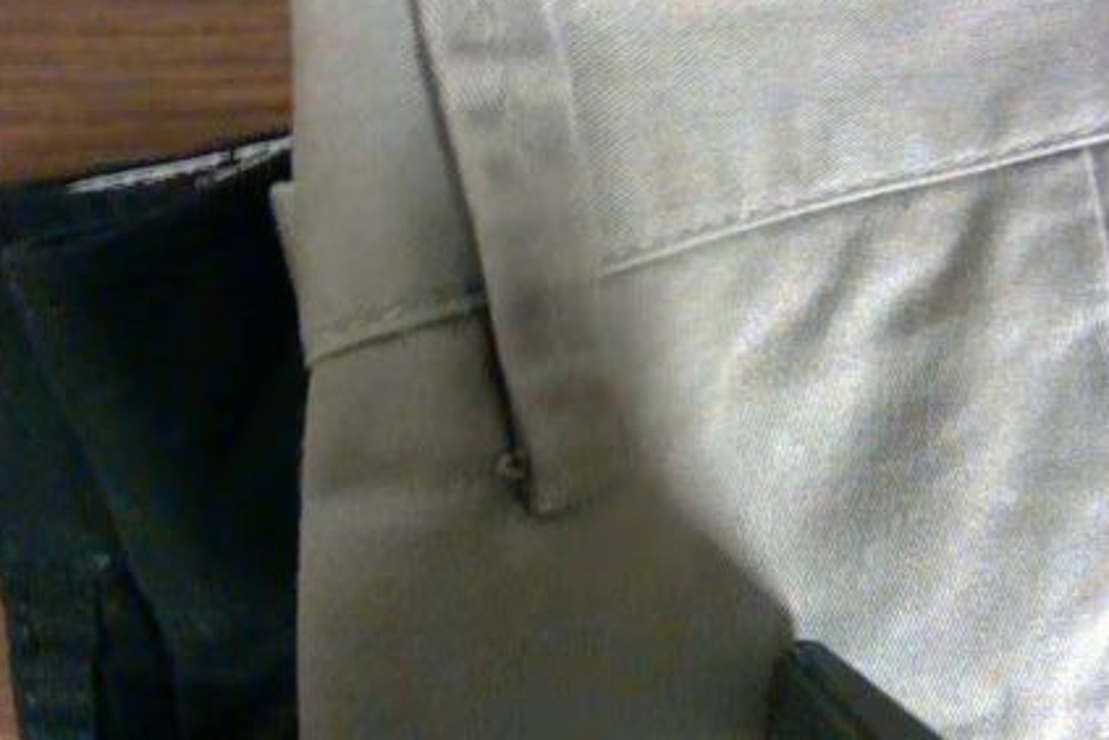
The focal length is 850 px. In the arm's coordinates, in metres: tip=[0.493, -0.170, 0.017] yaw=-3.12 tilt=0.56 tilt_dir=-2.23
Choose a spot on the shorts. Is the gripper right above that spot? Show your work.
Shorts: at (858, 295)
Going straight down, the gripper lands at: (559, 681)
Error right in the picture ≈ 0.029 m
Error up in the picture ≈ 0.042 m
Picture right, in the arm's axes = (cos(yaw), sin(yaw)) = (cos(-3.12), sin(-3.12)) = (-1.000, -0.022)
Picture up, in the arm's axes = (-sin(yaw), cos(yaw)) = (0.022, -1.000)
Move = error right * picture right + error up * picture up = 0.029 * (-1.000, -0.022) + 0.042 * (0.022, -1.000) = (-0.028, -0.043) m
Goal = tip + move = (0.493, -0.170) + (-0.028, -0.043) = (0.465, -0.213) m
Length of the move = sqrt((-0.028)^2 + (-0.043)^2) = 0.051 m
Lined up (within 0.02 m)? 0.051 >= 0.02, so no
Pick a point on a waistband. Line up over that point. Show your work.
Waistband: at (373, 137)
Going straight down, the gripper lands at: (559, 681)
Error right in the picture ≈ -0.021 m
Error up in the picture ≈ 0.057 m
Picture right, in the arm's axes = (cos(yaw), sin(yaw)) = (cos(-3.12), sin(-3.12)) = (-1.000, -0.022)
Picture up, in the arm's axes = (-sin(yaw), cos(yaw)) = (0.022, -1.000)
Move = error right * picture right + error up * picture up = -0.021 * (-1.000, -0.022) + 0.057 * (0.022, -1.000) = (0.022, -0.057) m
Goal = tip + move = (0.493, -0.170) + (0.022, -0.057) = (0.515, -0.227) m
Length of the move = sqrt(0.022^2 + (-0.057)^2) = 0.061 m
Already lined up (within 0.02 m)? 0.061 >= 0.02, so no
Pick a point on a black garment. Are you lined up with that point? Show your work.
Black garment: at (124, 505)
Going straight down, the gripper lands at: (559, 681)
Error right in the picture ≈ -0.046 m
Error up in the picture ≈ 0.020 m
Picture right, in the arm's axes = (cos(yaw), sin(yaw)) = (cos(-3.12), sin(-3.12)) = (-1.000, -0.022)
Picture up, in the arm's axes = (-sin(yaw), cos(yaw)) = (0.022, -1.000)
Move = error right * picture right + error up * picture up = -0.046 * (-1.000, -0.022) + 0.020 * (0.022, -1.000) = (0.046, -0.019) m
Goal = tip + move = (0.493, -0.170) + (0.046, -0.019) = (0.539, -0.189) m
Length of the move = sqrt(0.046^2 + (-0.019)^2) = 0.050 m
Lined up (within 0.02 m)? 0.050 >= 0.02, so no
